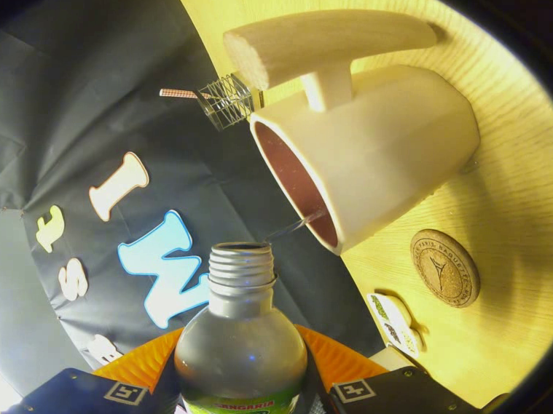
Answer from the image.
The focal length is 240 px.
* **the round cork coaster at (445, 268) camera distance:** 149 millimeters
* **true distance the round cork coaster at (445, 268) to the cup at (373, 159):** 150 millimeters
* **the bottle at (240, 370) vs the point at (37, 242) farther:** The point at (37, 242)
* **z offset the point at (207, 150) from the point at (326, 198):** 625 millimeters
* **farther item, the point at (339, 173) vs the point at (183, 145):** The point at (183, 145)
